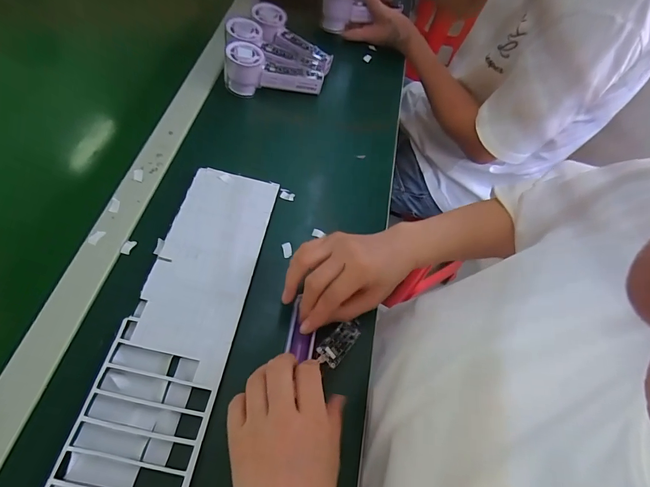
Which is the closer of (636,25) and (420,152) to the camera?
(636,25)

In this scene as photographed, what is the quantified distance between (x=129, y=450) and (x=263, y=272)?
203 millimetres

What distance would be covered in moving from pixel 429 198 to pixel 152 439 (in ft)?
2.191

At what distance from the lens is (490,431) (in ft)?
0.715

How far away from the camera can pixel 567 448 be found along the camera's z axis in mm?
180

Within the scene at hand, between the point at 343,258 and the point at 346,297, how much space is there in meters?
0.039

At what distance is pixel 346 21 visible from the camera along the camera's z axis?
668mm

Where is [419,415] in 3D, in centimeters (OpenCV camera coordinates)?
(6.9, 12.6, 26.9)

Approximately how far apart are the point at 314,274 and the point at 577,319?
0.213 m

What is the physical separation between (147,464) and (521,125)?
0.629 metres

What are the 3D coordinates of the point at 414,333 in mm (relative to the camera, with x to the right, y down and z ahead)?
(81, 82, 332)

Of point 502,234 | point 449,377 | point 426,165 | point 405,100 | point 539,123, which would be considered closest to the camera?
point 449,377

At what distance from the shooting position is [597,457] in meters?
0.167

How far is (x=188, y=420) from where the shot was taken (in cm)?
33.4

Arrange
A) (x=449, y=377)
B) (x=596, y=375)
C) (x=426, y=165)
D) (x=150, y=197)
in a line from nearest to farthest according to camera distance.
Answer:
(x=596, y=375) < (x=449, y=377) < (x=150, y=197) < (x=426, y=165)

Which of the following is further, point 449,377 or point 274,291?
point 274,291

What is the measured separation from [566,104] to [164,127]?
56.2 cm

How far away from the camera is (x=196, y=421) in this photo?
0.334 m

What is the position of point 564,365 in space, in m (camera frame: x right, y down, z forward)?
(0.136, 0.069, 0.207)

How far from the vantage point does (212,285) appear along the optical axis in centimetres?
39.5

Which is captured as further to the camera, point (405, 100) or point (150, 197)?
point (405, 100)

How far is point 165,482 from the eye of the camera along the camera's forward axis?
308 millimetres

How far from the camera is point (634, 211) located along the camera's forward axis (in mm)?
239
